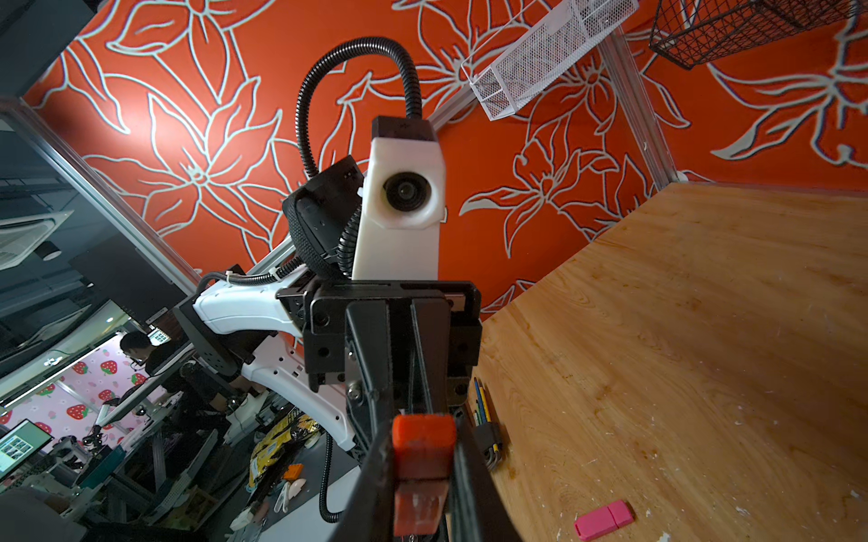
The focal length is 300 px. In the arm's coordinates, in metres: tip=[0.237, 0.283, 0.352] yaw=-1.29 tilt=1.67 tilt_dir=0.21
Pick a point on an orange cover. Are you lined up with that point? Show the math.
Orange cover: pixel (419, 506)
Where the gripper would land, going straight down: below the picture
Gap right in the picture ≈ -0.008 m
Gap up in the picture ≈ -0.013 m, after correcting for the viewing angle (in raw pixels, the point is above the landing spot)
Picture right, in the arm's axes = (cos(yaw), sin(yaw)) = (cos(-1.29), sin(-1.29)) = (0.277, -0.961)
Picture up, in the arm's axes = (-sin(yaw), cos(yaw)) = (0.961, 0.277)
Move = gap right × picture right + gap up × picture up = -0.008 × (0.277, -0.961) + (-0.013) × (0.961, 0.277) = (-0.015, 0.004) m
New position = tip + move = (0.237, 0.283) + (-0.015, 0.004) = (0.222, 0.287) m
Length of the move = √((-0.015)² + 0.004²) = 0.016 m
Lined up (within 0.02 m)? 0.016 < 0.02, so yes
